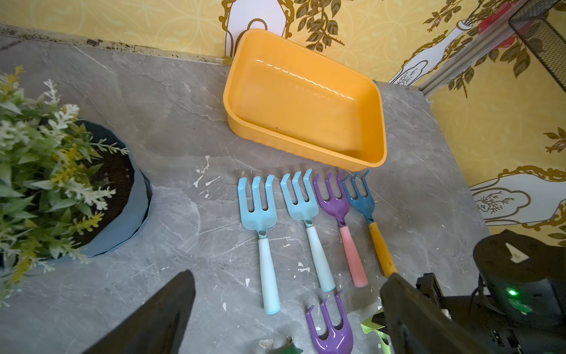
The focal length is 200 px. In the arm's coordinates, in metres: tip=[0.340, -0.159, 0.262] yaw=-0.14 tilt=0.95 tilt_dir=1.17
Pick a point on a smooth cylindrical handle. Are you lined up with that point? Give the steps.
Smooth cylindrical handle: pixel (319, 257)
Going straight down, the gripper lands at: (230, 273)
Gap right in the image ≈ 0.148 m
Gap up in the image ≈ 0.024 m
Image right, in the arm's axes = (cos(yaw), sin(yaw)) = (cos(-0.14), sin(-0.14)) = (0.990, -0.140)
Image up, in the arm's axes = (-sin(yaw), cos(yaw)) = (0.140, 0.990)
Move = gap right × image right + gap up × image up = 0.148 × (0.990, -0.140) + 0.024 × (0.140, 0.990) = (0.150, 0.003) m
New position = tip + move = (0.340, -0.159) + (0.150, 0.003) = (0.490, -0.156) m
Distance to move = √(0.150² + 0.003²) = 0.150 m
Lined up (within 0.02 m)? 0.150 ≥ 0.02, so no
